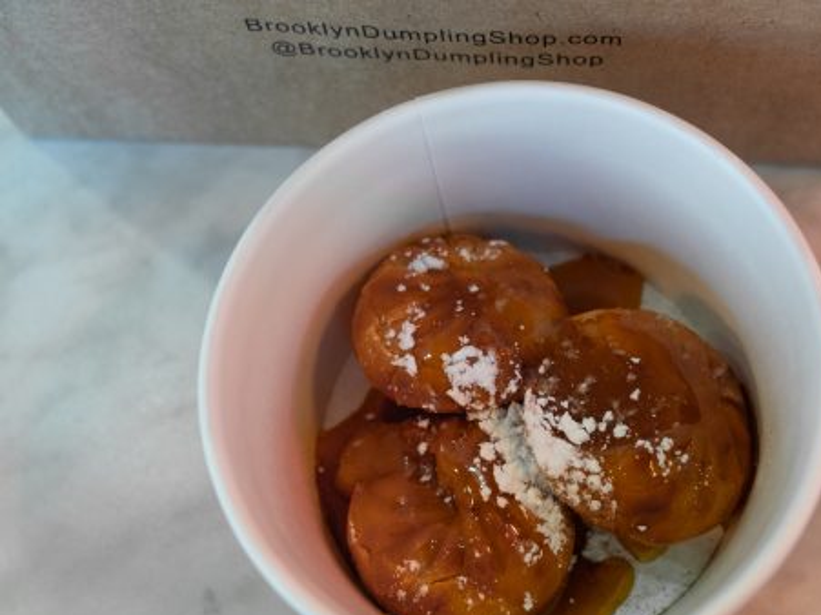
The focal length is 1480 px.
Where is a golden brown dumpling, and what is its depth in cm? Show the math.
Pixel: (639, 426)
Edge pixels: (559, 326), (718, 523)
Span in the image = √((718 - 559)² + (523 - 326)²) = 253 px
Actual span ≈ 4.1 cm
Depth = focal length × actual span / span in the image = 1480 × 4.1 / 253 = 24.0 cm
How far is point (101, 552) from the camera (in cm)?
27.0
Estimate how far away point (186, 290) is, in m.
0.291
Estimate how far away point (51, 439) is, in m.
0.279
